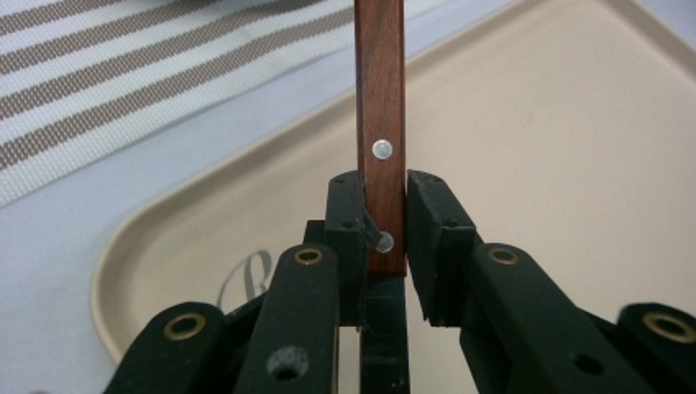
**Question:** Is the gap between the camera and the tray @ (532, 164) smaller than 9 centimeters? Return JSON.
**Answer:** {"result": false}

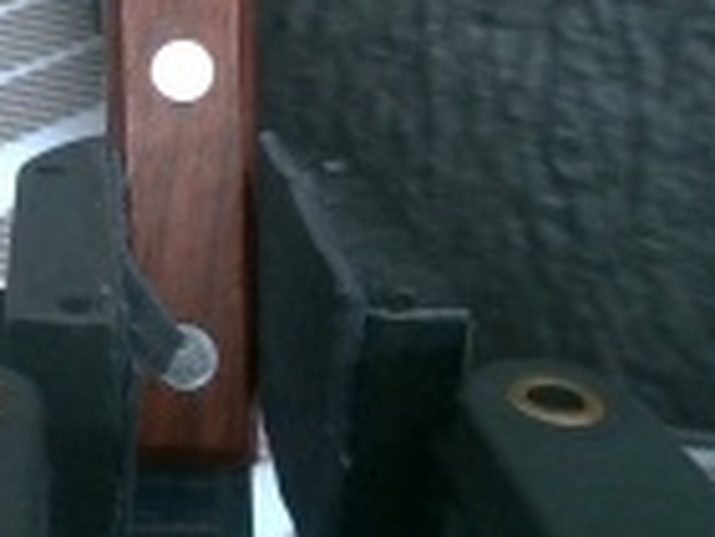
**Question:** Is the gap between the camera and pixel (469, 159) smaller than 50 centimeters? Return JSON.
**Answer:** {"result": true}

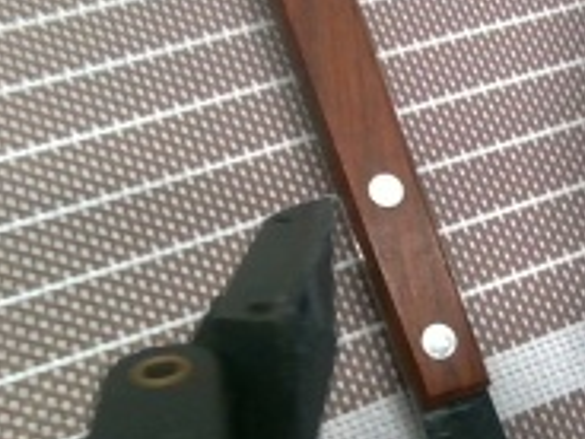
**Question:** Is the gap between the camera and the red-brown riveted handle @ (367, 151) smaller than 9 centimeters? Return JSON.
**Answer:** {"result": false}

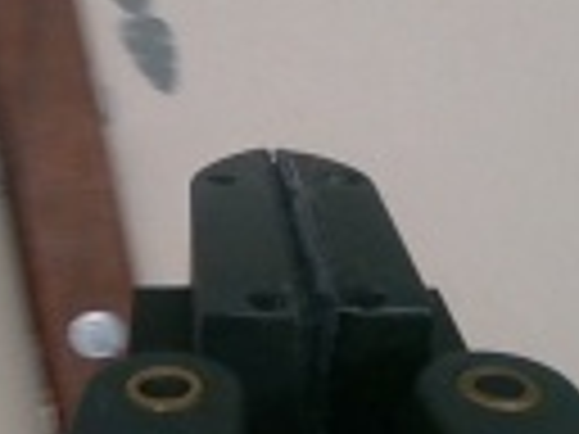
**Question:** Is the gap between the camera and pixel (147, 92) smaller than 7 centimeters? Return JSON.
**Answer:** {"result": false}

